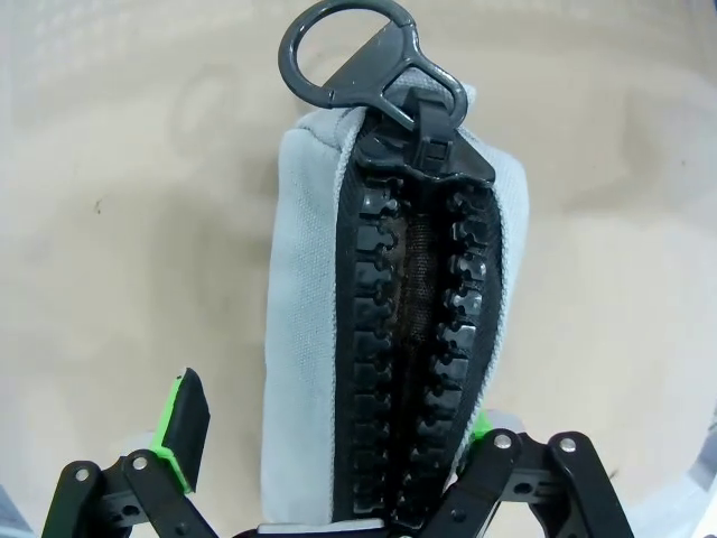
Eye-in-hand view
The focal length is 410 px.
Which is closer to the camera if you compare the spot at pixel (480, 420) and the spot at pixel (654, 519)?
The spot at pixel (480, 420)
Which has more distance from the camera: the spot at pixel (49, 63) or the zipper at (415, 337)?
The spot at pixel (49, 63)
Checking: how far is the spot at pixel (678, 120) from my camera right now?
Approx. 0.151 m
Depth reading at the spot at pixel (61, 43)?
Approx. 0.189 m
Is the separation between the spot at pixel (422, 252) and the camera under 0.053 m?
No
